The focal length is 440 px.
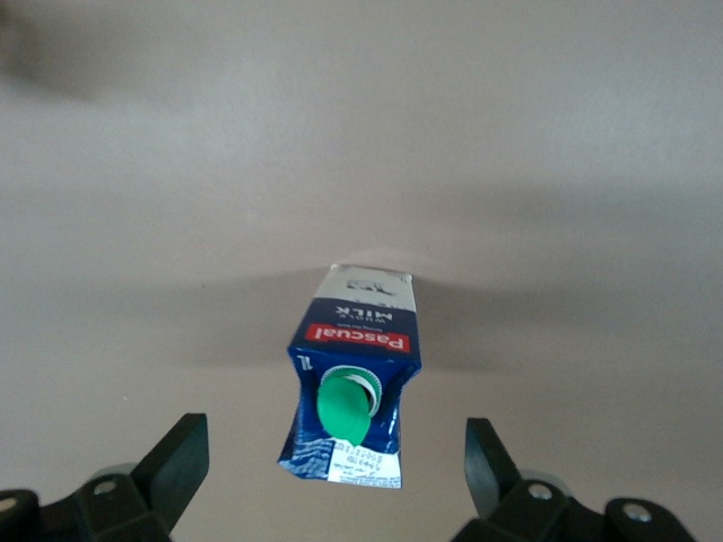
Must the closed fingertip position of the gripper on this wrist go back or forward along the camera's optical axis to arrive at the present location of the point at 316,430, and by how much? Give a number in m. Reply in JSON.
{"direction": "forward", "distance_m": 0.065}

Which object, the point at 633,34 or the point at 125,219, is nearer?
the point at 633,34

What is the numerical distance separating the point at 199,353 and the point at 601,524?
408 millimetres

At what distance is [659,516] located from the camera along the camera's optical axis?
9.4cm

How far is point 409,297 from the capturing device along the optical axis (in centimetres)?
33.8

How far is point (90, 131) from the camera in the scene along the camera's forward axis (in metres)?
0.389

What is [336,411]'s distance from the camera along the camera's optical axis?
0.216 m

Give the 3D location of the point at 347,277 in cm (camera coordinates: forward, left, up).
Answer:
(36.4, 1.5, -0.1)

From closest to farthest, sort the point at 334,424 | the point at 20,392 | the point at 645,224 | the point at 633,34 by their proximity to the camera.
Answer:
the point at 334,424, the point at 633,34, the point at 645,224, the point at 20,392

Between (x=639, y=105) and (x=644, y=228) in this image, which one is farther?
(x=644, y=228)

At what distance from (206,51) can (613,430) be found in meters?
0.529

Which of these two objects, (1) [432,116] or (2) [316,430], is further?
(1) [432,116]

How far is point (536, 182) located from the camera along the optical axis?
38.4 centimetres

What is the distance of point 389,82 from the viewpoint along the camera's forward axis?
36.8 centimetres

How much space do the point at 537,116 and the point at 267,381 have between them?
0.354 metres

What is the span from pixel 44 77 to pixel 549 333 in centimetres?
51.2

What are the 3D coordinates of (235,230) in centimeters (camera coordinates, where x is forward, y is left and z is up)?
(40.6, 12.0, 4.2)

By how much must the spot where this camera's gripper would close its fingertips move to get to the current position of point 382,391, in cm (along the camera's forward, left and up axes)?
(6.6, -1.9, 0.2)

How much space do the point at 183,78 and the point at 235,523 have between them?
1.537 ft

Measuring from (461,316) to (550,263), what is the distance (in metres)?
0.095

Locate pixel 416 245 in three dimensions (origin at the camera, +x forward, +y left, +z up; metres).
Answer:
(0.403, -0.047, 0.028)

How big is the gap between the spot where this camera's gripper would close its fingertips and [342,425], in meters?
0.052

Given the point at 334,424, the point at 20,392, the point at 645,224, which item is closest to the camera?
the point at 334,424

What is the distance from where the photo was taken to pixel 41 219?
411 millimetres

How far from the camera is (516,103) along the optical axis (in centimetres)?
36.8

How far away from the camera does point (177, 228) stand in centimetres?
40.8

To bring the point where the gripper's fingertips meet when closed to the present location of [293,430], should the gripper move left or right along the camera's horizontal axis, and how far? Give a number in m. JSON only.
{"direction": "left", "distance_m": 0.029}
